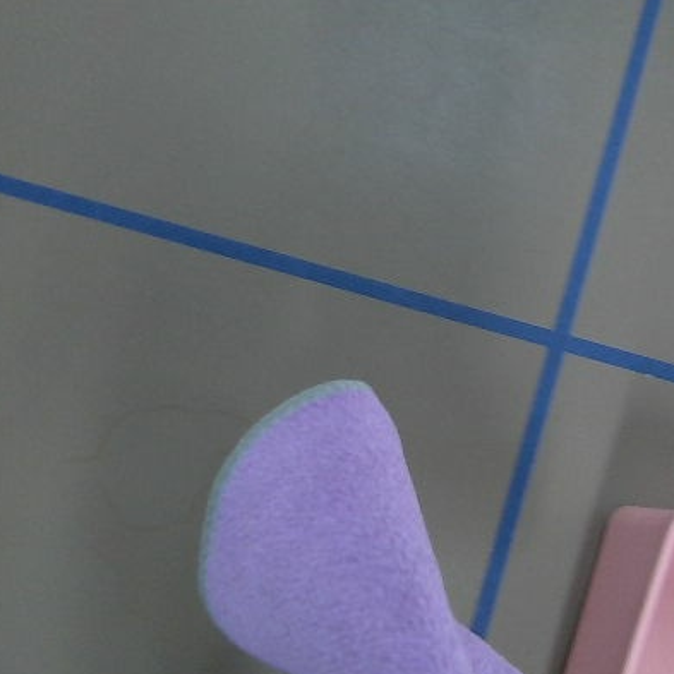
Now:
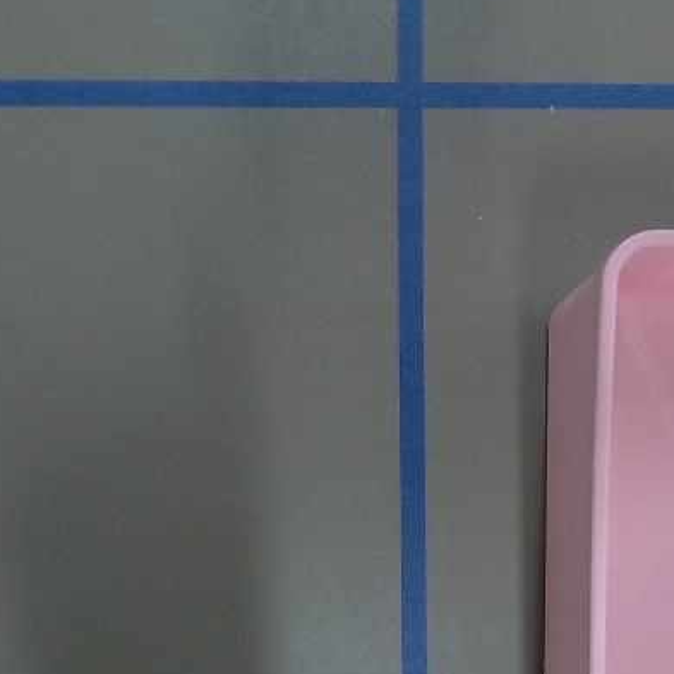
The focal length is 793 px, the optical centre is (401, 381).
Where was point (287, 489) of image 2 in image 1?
hidden
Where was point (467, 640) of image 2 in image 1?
out of view
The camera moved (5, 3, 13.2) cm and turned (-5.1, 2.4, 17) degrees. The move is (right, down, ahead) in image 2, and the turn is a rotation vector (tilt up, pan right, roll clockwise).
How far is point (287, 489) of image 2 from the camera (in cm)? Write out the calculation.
Match in image 1: hidden, so can't triangulate
Depth by eye: about 31.8 cm
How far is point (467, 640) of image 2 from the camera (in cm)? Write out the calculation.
Match in image 1: out of view, so can't triangulate
Depth by eye: about 32.3 cm
